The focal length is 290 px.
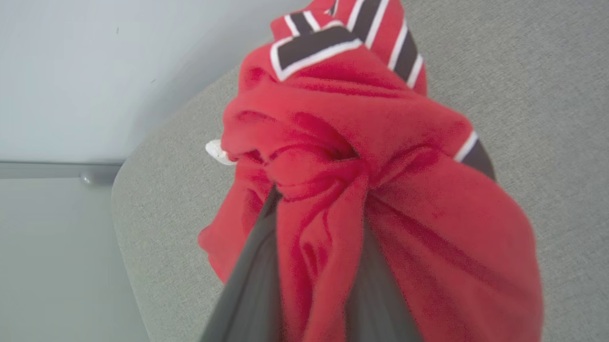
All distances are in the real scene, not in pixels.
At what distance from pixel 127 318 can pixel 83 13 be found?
524mm

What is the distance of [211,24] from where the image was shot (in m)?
0.426

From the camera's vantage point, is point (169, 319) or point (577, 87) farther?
point (169, 319)

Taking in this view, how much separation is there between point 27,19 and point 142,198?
24.6cm

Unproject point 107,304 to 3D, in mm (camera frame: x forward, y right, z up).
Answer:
(554, -360, -244)

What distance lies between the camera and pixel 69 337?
1.590 ft

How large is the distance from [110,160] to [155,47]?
0.365m

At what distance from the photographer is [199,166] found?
36.8 centimetres

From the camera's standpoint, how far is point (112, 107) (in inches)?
20.14

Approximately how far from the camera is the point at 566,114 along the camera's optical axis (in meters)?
0.219

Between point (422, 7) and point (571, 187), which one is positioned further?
point (422, 7)

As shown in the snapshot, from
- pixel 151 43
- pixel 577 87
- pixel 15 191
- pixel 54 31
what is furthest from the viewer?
pixel 15 191

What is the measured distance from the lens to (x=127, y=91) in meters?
0.489

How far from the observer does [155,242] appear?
391mm

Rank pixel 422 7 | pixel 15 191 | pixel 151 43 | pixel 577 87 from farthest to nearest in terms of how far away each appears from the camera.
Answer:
pixel 15 191 → pixel 151 43 → pixel 422 7 → pixel 577 87

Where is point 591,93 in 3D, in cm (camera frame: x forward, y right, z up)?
(21.2, 24.2, 6.4)

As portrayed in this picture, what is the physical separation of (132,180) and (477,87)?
453 millimetres

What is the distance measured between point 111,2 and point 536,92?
469mm

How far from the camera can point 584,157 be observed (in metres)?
0.215

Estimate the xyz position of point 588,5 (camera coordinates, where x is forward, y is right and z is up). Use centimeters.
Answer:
(21.4, 25.1, 14.6)

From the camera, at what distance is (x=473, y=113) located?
9.76 inches

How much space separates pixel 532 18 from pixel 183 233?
17.24 inches
